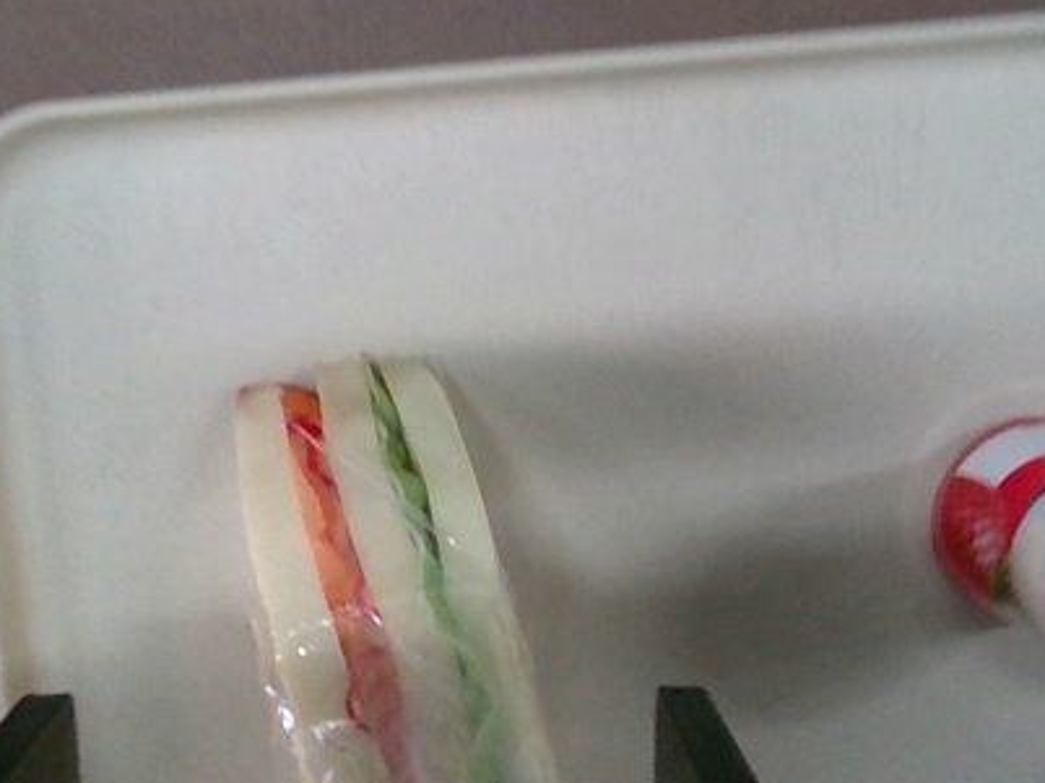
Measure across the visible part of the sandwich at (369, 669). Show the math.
Actual size ≈ 4.8 cm
Opposite edges: (278, 685), (521, 643)
Apparent size = √((521 - 278)² + (685 - 643)²) = 247 px
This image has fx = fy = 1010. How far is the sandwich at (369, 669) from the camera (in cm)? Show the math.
Distance from the camera = focal length · actual size / apparent size = 1010 · 4.8 / 247 = 19.6 cm
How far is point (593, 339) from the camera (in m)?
0.239
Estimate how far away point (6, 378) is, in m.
0.244
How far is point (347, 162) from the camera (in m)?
0.236
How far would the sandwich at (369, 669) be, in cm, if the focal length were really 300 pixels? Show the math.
Distance from the camera = focal length · actual size / apparent size = 300 · 4.8 / 247 = 5.8 cm
